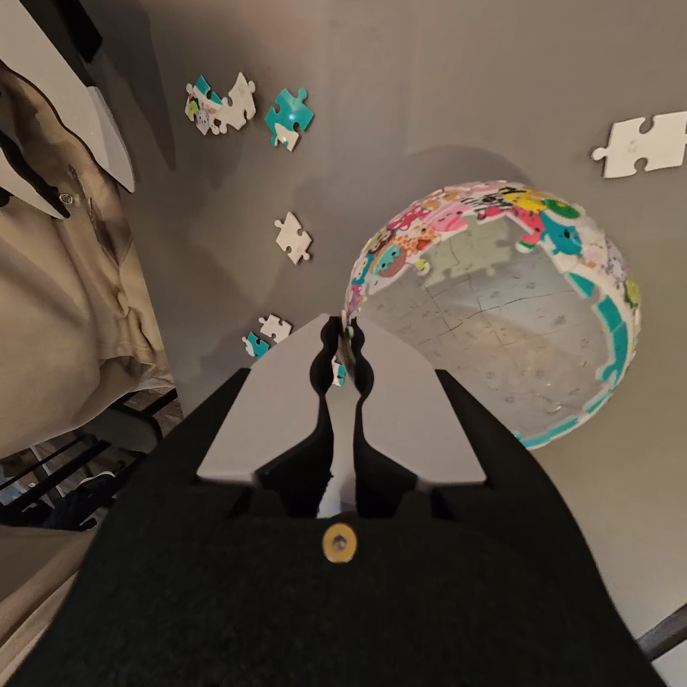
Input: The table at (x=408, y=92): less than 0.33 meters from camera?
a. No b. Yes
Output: b
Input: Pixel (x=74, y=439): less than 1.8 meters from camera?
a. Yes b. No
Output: b
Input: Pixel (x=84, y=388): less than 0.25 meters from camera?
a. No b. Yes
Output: a
